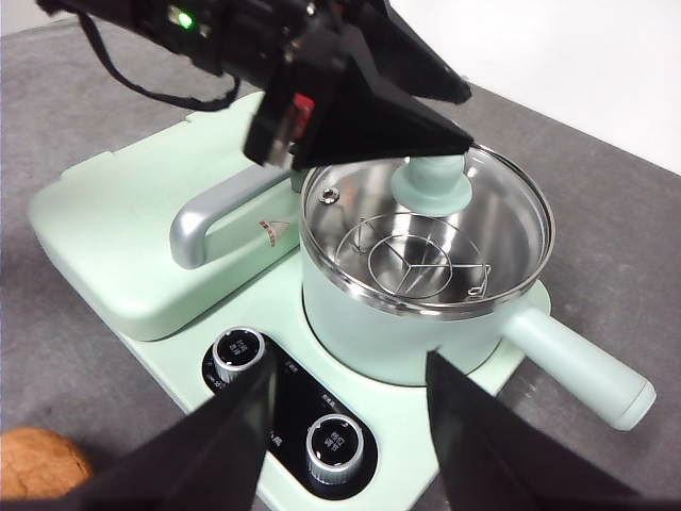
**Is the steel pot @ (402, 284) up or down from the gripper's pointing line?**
down

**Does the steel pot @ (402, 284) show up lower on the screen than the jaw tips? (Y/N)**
N

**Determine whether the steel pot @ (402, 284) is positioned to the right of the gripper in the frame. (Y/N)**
Y

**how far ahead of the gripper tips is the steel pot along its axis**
0.199 meters

